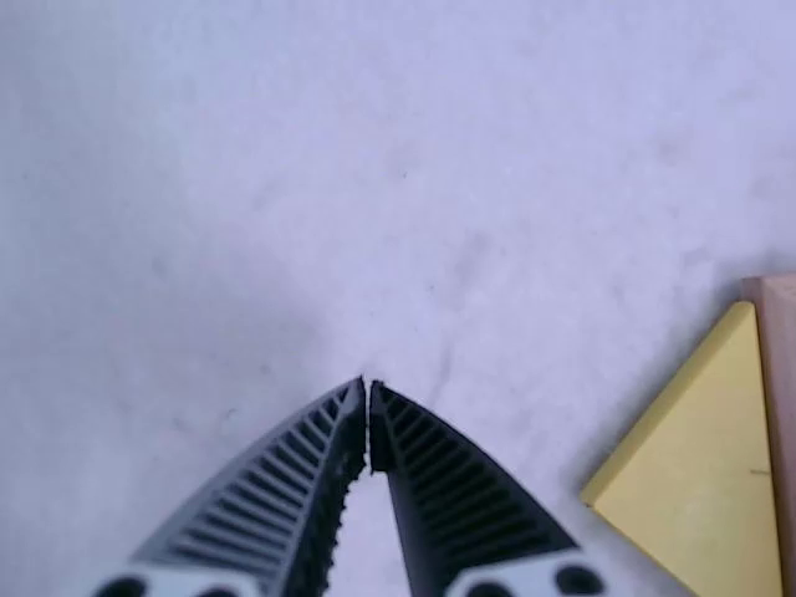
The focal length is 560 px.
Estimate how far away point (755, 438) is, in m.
0.151
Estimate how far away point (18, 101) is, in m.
0.157
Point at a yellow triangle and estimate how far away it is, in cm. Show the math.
Pixel: (709, 473)
Endpoints: (602, 463), (769, 448)
Apparent size = √((769 − 602)² + (463 − 448)²) = 168 px
Real size ≈ 4.4 cm
Depth = focal length × real size ÷ apparent size = 560 × 4.4 ÷ 168 = 14.7 cm
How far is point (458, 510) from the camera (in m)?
0.095
